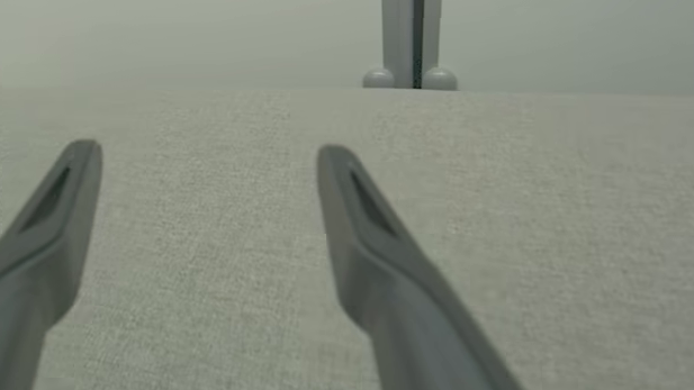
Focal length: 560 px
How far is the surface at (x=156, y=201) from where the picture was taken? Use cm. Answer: 29.5 cm.
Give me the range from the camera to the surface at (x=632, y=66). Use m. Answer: 0.651 m.
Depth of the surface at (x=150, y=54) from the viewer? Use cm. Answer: 73.7 cm.
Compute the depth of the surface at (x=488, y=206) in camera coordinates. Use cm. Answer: 28.8 cm.
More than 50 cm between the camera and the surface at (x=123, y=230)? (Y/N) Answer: N.
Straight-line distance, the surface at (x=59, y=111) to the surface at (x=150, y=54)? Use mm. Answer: 360 mm.
